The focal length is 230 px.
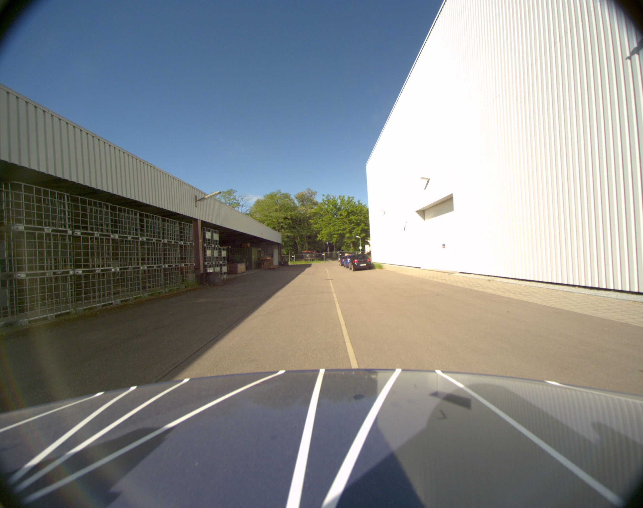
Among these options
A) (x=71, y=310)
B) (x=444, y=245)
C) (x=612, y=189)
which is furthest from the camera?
(x=444, y=245)

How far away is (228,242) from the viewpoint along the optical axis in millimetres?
39718

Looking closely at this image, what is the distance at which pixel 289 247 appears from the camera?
50622 mm

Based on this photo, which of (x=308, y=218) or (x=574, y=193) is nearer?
(x=574, y=193)

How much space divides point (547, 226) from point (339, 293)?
749cm

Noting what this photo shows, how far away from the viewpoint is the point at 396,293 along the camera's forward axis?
896cm

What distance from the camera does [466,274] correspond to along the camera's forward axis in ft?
37.1

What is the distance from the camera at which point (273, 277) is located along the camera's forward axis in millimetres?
17908

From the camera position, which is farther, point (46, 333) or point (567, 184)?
point (567, 184)

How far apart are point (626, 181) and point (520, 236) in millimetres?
3052

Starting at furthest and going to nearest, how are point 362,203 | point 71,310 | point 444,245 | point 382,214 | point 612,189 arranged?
1. point 362,203
2. point 382,214
3. point 444,245
4. point 71,310
5. point 612,189

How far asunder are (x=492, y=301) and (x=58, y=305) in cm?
1200

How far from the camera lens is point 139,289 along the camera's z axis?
28.9 feet

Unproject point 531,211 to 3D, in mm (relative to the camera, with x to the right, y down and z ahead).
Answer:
(7051, -1513, 7624)

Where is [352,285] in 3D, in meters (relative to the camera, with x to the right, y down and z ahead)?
(1.60, 1.55, 12.22)

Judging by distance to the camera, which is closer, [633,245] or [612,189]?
[633,245]

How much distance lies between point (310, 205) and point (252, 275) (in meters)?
40.0

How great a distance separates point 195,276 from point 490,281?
14.8 meters

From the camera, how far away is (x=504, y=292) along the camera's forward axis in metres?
7.45

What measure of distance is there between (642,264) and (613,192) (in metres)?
1.76

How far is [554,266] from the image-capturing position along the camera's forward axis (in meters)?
6.97

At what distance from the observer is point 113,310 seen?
7.54 metres

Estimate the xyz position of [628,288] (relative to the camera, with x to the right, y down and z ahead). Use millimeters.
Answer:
(7138, 751, 5266)
